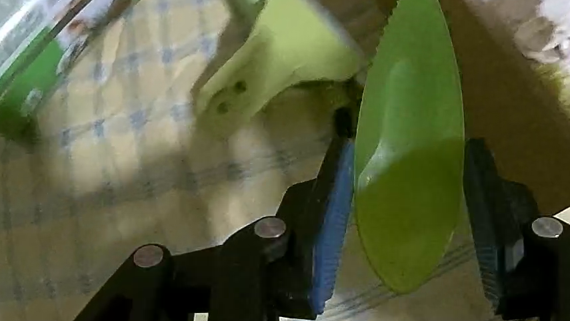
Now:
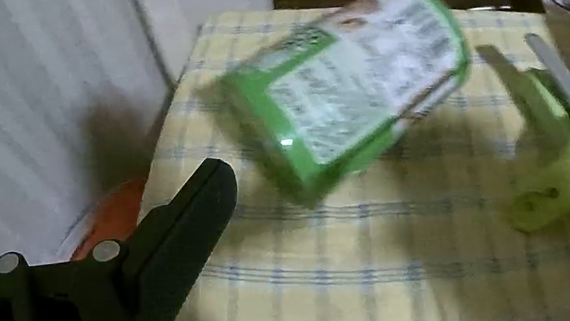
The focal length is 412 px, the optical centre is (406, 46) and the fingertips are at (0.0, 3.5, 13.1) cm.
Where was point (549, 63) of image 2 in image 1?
out of view
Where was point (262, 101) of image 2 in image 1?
out of view
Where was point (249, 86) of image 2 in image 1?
out of view
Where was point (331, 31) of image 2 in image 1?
out of view
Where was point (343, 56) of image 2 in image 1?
out of view
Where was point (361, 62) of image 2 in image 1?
out of view
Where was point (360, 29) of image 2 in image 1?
out of view
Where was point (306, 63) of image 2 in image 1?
out of view
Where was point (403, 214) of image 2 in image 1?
[96, 135]
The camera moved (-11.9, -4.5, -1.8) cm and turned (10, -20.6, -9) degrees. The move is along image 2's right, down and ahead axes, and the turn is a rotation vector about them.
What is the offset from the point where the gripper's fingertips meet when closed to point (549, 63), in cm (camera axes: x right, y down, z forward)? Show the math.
Same point in image 1: out of view, so can't triangulate
Estimated depth ≈ 32.0 cm
Right of the camera ≈ 11.6 cm
Down from the camera ≈ 1.4 cm
From the fingertips = (right, down, depth) − fingertips = (11.6, 1.4, 32.0) − (0.0, 3.5, 13.1) = (11.6, -2.1, 18.9) cm
Between the fingers? no
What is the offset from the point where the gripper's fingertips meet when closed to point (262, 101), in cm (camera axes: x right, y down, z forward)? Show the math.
Same point in image 1: out of view, so can't triangulate
Estimated depth ≈ 20.8 cm
Right of the camera ≈ -7.7 cm
Down from the camera ≈ 3.0 cm
From the fingertips = (right, down, depth) − fingertips = (-7.7, 3.0, 20.8) − (0.0, 3.5, 13.1) = (-7.7, -0.5, 7.7) cm
Between the fingers? no
